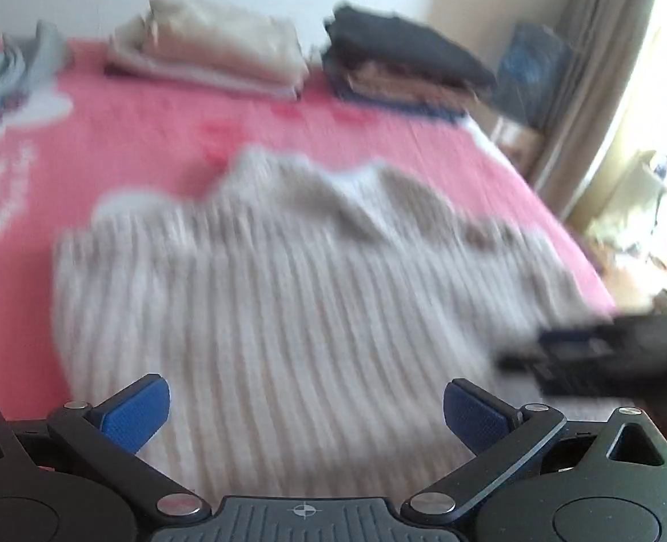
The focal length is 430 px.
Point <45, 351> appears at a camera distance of 221 mm.
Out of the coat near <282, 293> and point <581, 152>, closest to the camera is the coat near <282, 293>.
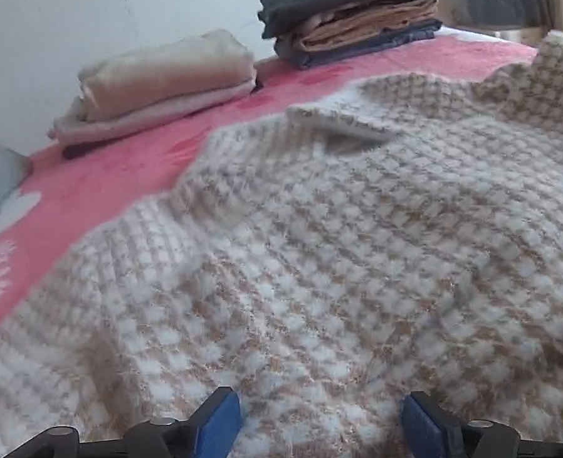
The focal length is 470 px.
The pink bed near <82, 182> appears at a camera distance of 483 mm.
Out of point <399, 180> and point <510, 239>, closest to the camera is point <510, 239>.
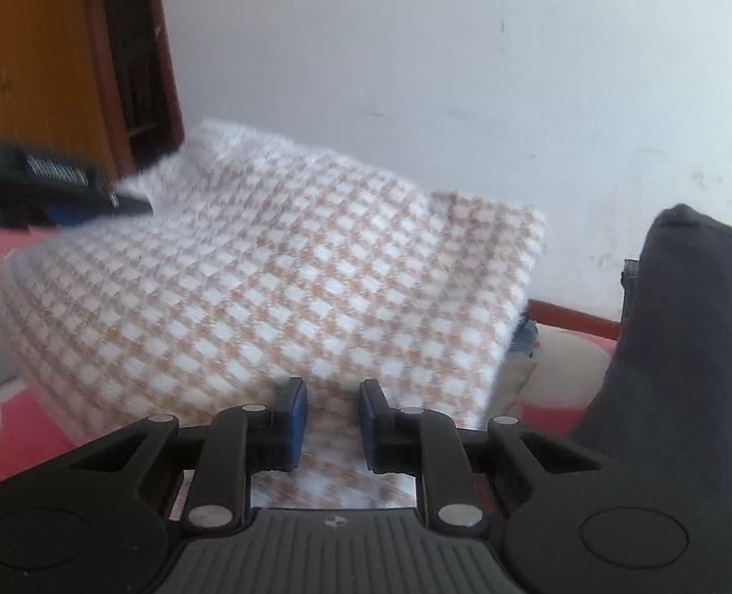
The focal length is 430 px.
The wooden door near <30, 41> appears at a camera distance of 1198 mm.
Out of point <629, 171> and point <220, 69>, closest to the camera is point <629, 171>.
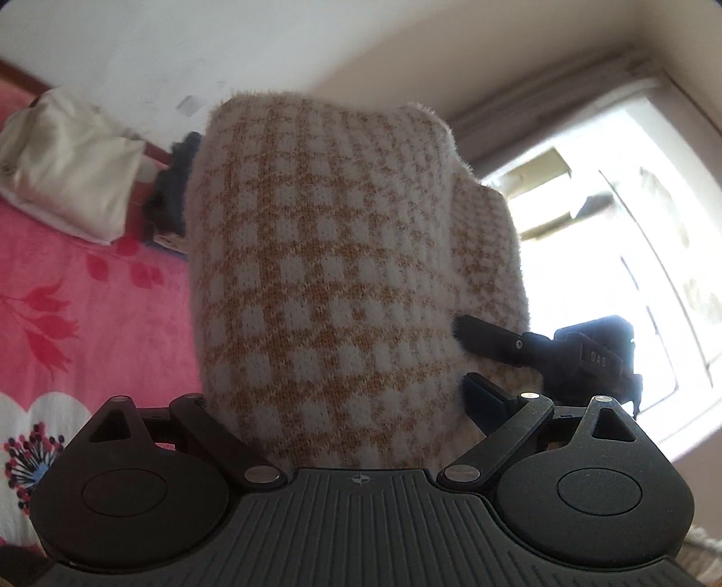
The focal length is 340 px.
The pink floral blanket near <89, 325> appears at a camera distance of 389 mm.
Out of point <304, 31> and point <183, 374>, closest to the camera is point <183, 374>.
